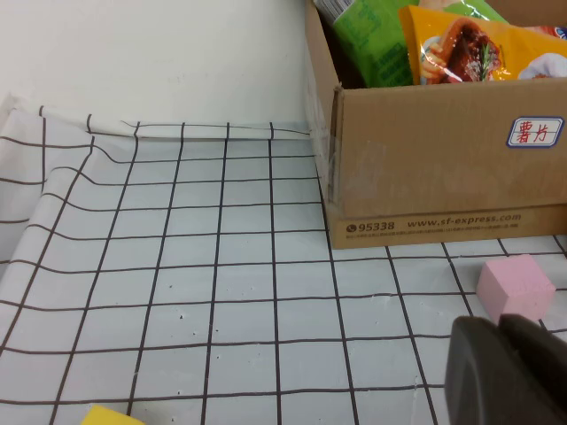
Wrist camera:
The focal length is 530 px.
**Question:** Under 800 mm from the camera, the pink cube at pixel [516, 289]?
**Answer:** yes

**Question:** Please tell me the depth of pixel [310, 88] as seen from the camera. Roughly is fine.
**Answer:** 528 mm

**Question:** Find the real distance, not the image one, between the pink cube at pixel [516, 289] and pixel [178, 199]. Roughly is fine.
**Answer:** 315 mm

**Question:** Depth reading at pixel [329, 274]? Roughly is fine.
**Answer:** 446 mm

